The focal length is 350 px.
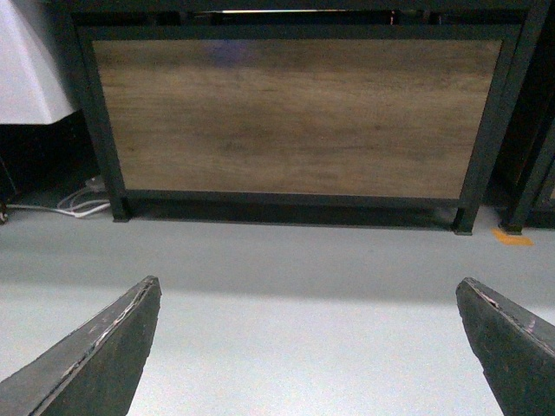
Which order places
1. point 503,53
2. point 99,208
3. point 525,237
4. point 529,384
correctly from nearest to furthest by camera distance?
point 529,384 → point 503,53 → point 525,237 → point 99,208

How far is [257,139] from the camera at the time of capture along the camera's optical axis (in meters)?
0.946

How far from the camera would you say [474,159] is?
0.931 m

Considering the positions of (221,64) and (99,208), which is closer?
(221,64)

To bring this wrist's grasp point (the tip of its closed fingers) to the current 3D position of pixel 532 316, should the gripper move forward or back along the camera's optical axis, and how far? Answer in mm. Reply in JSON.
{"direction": "back", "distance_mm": 21}

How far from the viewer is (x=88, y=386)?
0.069 meters

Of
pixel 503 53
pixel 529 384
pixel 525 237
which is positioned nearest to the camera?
pixel 529 384

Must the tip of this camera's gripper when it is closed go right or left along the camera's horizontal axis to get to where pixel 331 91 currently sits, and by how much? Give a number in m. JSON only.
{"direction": "right", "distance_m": 0.130}

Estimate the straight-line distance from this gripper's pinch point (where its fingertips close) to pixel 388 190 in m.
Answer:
0.956

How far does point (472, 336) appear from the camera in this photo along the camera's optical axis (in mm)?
92

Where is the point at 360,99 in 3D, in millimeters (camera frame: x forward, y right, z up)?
(869, 211, 285)

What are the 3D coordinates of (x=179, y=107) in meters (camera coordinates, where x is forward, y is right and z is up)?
(0.917, -0.260, 0.277)

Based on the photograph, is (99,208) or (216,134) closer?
(216,134)

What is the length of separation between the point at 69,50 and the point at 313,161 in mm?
702

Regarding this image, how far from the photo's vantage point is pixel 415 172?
0.963 metres

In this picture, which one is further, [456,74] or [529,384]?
[456,74]

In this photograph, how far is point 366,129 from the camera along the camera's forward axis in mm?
909

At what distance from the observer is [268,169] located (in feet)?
3.257

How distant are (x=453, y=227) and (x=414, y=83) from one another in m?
0.460

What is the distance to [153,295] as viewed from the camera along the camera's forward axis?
0.310ft

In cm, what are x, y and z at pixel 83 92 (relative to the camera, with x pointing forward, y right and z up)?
(91.4, -51.6, 32.0)

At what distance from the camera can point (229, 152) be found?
0.974 meters

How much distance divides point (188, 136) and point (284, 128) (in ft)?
0.875

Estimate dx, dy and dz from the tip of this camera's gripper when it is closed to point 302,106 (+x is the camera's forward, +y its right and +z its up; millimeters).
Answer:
(790, 57, 296)

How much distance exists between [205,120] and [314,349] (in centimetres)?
63.5

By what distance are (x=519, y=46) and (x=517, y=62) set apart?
0.036 metres

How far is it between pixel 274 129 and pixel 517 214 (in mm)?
793
